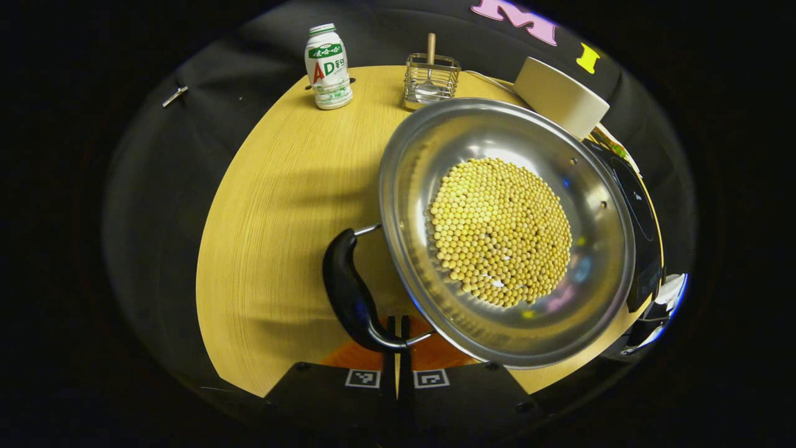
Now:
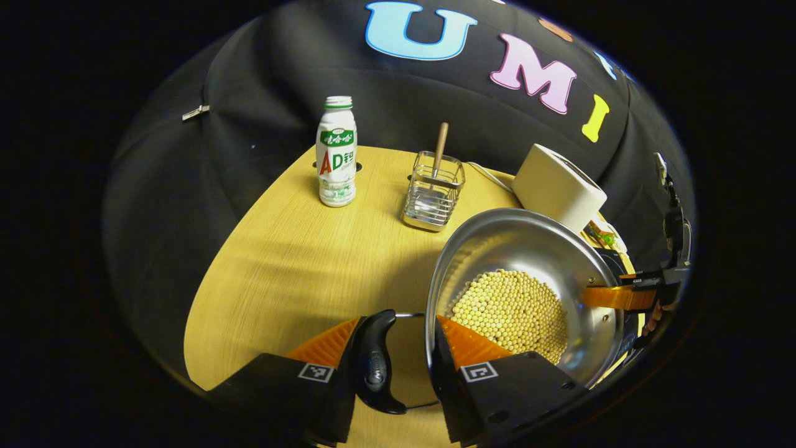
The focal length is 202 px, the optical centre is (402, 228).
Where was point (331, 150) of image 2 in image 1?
[321, 61]
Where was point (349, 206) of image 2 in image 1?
[348, 106]
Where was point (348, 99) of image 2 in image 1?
[331, 25]
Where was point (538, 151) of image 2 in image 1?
[533, 61]
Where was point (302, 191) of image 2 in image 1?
[298, 107]
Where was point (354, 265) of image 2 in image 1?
[360, 148]
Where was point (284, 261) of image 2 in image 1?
[288, 160]
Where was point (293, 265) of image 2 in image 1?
[297, 161]
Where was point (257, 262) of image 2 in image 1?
[261, 170]
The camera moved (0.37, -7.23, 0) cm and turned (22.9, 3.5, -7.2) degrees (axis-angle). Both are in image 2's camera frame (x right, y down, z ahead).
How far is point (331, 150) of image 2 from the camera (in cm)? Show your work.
Match in image 1: (321, 61)
Lens distortion: too large to triangulate
Depth by eye ≈ 23.5 cm
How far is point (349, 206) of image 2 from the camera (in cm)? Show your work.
Match in image 1: (348, 106)
Lens distortion: too large to triangulate
Depth by eye ≈ 31.8 cm
